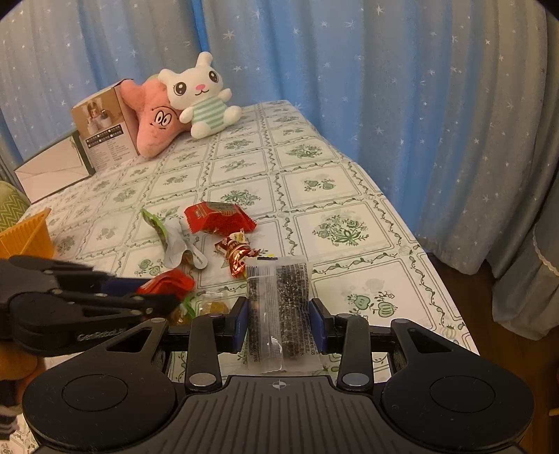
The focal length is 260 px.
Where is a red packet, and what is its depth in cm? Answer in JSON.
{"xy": [224, 219], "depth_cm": 25.5}
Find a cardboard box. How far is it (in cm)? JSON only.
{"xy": [105, 123], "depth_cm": 45.0}
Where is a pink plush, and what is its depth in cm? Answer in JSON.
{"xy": [160, 125], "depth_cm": 47.6}
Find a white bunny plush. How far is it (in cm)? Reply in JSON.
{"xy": [195, 92], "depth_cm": 43.6}
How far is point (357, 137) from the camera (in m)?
0.753
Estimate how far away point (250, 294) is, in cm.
14.4
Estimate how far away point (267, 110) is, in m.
0.580
